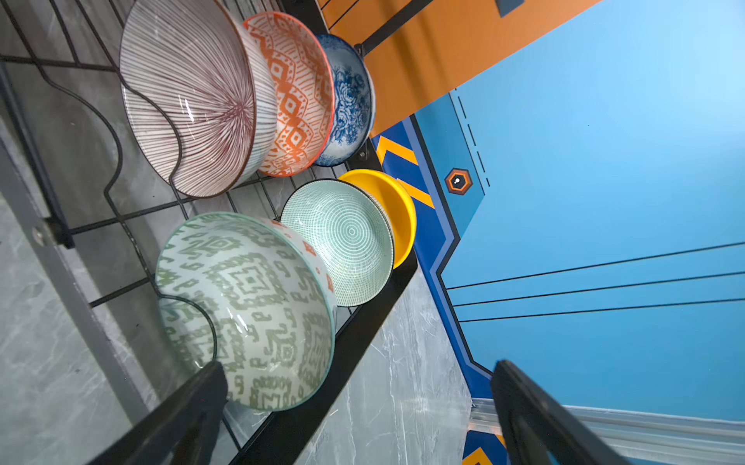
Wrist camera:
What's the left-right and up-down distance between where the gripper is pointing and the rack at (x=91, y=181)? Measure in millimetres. left: 173; up: 35
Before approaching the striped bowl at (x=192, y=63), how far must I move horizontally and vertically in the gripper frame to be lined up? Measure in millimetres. left: 122; up: 100
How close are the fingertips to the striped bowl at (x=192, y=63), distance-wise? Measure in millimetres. 224
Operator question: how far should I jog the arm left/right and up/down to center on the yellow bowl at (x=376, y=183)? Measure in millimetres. right: 17; up: 1
